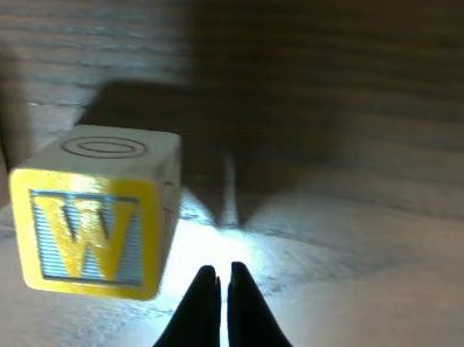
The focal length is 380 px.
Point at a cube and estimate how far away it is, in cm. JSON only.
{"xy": [96, 192], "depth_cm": 7.6}
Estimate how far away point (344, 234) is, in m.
0.109
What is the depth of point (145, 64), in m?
0.095
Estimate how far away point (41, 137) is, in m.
0.104
